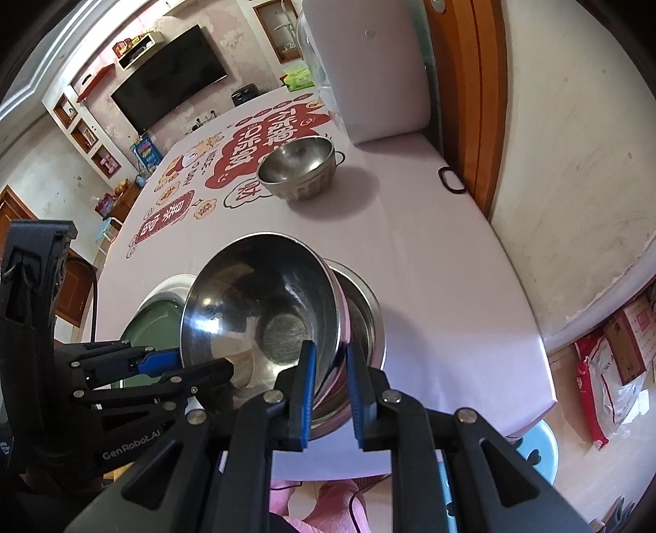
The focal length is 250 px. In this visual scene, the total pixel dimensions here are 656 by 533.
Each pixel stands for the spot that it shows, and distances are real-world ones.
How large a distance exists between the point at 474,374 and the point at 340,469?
0.134 metres

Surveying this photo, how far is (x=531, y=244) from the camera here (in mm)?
175

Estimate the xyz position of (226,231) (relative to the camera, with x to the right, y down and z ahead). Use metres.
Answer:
(-0.156, -0.079, 0.355)

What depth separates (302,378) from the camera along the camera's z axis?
3.53 inches

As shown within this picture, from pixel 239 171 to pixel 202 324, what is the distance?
1.275 ft

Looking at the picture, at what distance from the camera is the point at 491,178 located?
20.5cm

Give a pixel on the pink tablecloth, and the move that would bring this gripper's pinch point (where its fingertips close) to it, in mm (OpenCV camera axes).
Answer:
(430,266), offset (97, -52, 99)

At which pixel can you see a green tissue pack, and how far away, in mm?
(301,78), 624 mm

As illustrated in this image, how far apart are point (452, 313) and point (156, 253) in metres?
0.504

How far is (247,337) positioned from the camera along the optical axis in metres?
0.180

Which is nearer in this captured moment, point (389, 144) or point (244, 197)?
point (389, 144)

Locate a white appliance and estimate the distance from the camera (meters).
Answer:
[369,69], 0.237 meters

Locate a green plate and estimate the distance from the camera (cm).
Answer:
(160, 323), 28.2 cm

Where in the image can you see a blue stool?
[537, 446]

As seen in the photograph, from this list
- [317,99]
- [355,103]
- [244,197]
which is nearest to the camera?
[355,103]

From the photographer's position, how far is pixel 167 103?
4.814 feet

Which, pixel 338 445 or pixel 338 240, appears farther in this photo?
pixel 338 240

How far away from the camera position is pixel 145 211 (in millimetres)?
561

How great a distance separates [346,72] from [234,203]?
0.272m

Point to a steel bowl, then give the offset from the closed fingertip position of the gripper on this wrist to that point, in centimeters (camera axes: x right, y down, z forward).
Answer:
[262,307], offset (-5.0, -1.8, 5.1)

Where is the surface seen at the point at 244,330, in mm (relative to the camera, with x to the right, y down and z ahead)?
(-64, 36, 180)

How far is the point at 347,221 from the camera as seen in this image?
0.943 feet

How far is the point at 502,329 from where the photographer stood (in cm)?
17.8
